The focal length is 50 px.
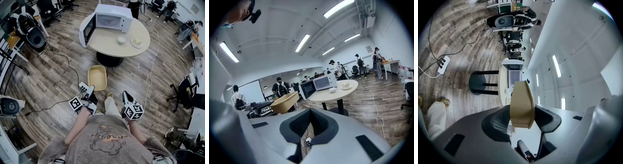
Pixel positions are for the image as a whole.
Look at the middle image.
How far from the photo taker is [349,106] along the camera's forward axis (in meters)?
0.995

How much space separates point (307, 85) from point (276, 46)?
317.1cm

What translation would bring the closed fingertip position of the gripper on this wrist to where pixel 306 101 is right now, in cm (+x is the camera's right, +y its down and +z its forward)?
(-28.9, 92.6, 238.2)

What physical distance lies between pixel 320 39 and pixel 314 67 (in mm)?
2502

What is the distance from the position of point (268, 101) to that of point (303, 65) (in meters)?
3.978

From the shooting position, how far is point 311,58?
178.78 inches

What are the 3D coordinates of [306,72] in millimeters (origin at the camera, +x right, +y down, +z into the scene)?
(-658, -1145, 5340)

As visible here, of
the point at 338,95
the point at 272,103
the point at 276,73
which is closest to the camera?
the point at 272,103

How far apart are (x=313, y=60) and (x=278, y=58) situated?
125.34 inches

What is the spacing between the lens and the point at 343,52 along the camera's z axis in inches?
146.14

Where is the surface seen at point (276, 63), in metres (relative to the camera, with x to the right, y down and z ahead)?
(-2.222, -1.217, 2.505)

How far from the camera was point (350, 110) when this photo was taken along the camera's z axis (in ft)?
2.874

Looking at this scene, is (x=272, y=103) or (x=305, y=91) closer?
(x=272, y=103)

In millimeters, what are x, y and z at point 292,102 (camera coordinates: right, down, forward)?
(-102, 102, 232)

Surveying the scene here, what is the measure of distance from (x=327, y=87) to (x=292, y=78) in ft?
14.049

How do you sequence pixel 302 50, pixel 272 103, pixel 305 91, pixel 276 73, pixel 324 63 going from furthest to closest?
pixel 324 63, pixel 302 50, pixel 276 73, pixel 305 91, pixel 272 103

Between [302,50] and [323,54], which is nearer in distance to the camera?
[302,50]

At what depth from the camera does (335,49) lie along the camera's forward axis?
3997 mm

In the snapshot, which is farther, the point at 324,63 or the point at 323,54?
the point at 324,63

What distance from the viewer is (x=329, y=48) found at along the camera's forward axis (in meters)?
3.906

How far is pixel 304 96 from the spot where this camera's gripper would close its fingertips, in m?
0.586

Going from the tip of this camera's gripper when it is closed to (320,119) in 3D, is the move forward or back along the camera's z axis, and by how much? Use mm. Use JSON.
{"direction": "back", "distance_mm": 34}

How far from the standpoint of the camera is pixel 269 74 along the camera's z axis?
2.212 meters

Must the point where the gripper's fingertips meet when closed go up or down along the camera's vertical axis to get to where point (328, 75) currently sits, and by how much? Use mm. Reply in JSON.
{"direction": "up", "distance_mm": 185}

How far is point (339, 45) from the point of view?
349.9cm

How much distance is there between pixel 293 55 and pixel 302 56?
76.2 cm

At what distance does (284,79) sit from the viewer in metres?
4.048
